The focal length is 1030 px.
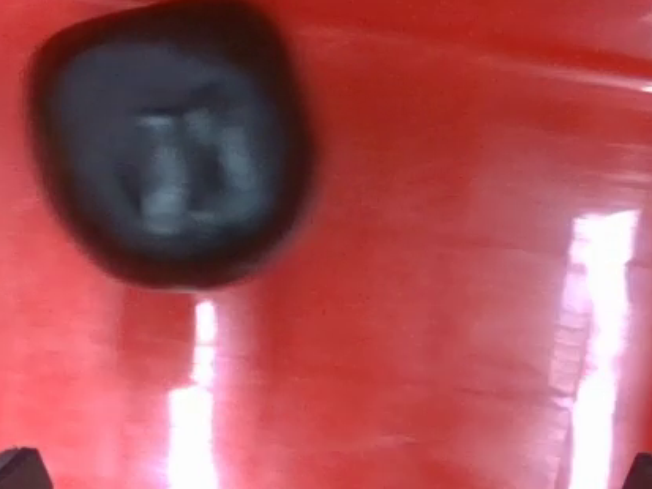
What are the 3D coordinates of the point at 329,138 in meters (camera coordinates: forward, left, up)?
(0.264, -0.001, 0.026)

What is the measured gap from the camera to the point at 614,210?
0.880 ft

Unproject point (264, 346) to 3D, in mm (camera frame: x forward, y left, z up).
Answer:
(269, 16, -27)

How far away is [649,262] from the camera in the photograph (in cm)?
27.0

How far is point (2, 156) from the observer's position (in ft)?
0.862

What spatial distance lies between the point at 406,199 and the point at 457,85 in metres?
0.031

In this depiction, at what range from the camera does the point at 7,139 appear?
10.33 inches

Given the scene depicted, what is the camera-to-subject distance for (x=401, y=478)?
0.274m

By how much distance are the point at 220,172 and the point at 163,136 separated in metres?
0.013

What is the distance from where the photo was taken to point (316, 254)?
26.7 centimetres

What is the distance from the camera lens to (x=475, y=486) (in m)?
0.274

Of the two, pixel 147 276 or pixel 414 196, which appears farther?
pixel 414 196

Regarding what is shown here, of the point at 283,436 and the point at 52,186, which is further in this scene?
the point at 283,436

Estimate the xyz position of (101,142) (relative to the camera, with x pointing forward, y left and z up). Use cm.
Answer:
(20.7, 4.4, 2.0)

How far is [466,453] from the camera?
0.273 meters

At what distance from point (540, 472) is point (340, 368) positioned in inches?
2.46

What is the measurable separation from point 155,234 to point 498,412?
112 millimetres

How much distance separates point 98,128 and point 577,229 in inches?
5.04

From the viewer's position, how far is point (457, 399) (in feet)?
0.892

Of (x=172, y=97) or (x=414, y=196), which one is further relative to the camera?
(x=414, y=196)

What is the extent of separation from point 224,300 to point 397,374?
4.9cm
